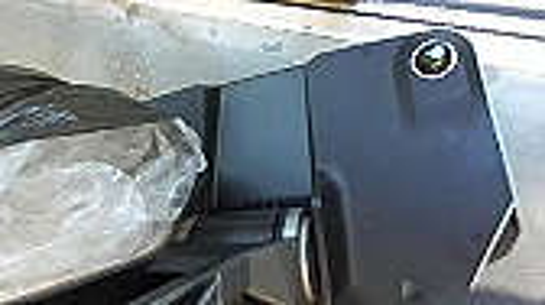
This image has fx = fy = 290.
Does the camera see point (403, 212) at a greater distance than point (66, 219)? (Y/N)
Y
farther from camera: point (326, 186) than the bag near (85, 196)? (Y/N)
Y
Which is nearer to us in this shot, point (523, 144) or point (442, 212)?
Point (442, 212)
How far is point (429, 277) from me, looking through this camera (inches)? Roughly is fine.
Approximately 14 inches
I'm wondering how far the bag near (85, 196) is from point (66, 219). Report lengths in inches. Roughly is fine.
Approximately 1 inch
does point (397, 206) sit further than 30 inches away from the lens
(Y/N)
N
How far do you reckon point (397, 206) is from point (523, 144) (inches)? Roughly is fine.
Approximately 15 inches
